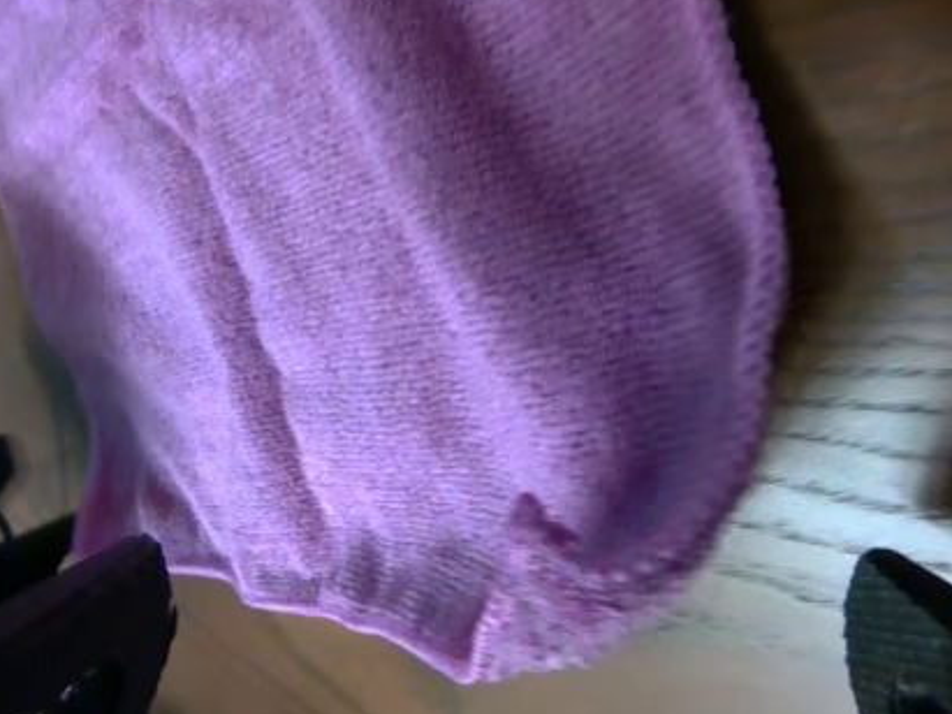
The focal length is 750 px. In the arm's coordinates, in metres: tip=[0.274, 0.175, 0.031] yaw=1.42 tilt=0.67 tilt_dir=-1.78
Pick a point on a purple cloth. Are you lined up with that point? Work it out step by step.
Purple cloth: at (367, 135)
Where the gripper would land if lowered straight down: (631, 487)
Error right in the image ≈ -0.058 m
Error up in the image ≈ 0.048 m
Image right, in the arm's axes = (cos(yaw), sin(yaw)) = (cos(1.42), sin(1.42)) = (0.150, 0.989)
Image up, in the arm's axes = (-sin(yaw), cos(yaw)) = (-0.989, 0.150)
Move = error right * image right + error up * image up = -0.058 * (0.150, 0.989) + 0.048 * (-0.989, 0.150) = (-0.056, -0.050) m
Target = tip + move = (0.274, 0.175) + (-0.056, -0.050) = (0.218, 0.125) m
Distance to move = sqrt((-0.056)^2 + (-0.050)^2) = 0.075 m
Lined up (within 0.02 m)? 0.075 >= 0.02, so no
